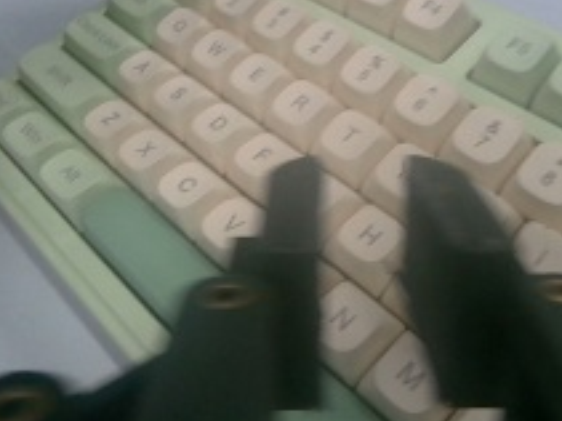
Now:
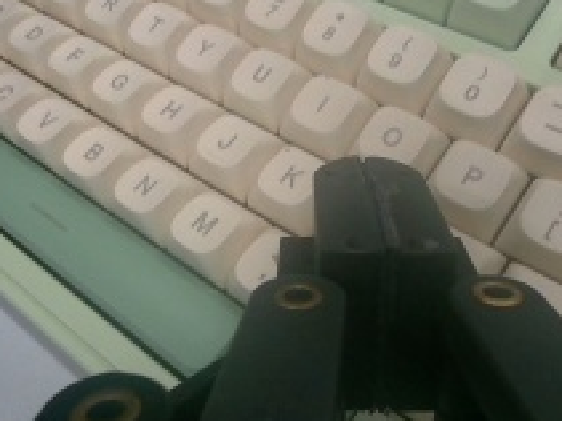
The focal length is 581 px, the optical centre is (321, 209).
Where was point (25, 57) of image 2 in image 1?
[208, 147]
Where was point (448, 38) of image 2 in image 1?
out of view
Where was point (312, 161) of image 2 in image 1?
hidden
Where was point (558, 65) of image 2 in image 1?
out of view
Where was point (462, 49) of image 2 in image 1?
out of view
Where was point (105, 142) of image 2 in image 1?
hidden
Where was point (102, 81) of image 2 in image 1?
hidden
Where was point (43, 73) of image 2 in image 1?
[226, 167]
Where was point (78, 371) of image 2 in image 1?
out of view
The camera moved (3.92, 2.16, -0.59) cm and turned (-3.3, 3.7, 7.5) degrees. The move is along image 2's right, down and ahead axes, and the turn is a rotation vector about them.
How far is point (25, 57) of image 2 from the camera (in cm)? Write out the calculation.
In image 1: (208, 147)
Lens distortion: small
With the camera's turn undone = (208, 147) rotated by (3.3, -3.7, -7.5) degrees = (158, 130)
Shift in x = 158 - 25 = 133 px
Pixels from centre = 158 - 321 = -163 px
Depth = (focal length * move right - pixels from centre * move ahead) / shift = (581 * 3.92 - (-163) * (-0.59)) / 133 = (2277.52 - 96.17) / 133 = 2181.35 / 133 = 16.4 cm
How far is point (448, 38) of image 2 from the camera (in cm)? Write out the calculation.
In image 1: out of view, so can't triangulate
Estimated depth ≈ 14.0 cm
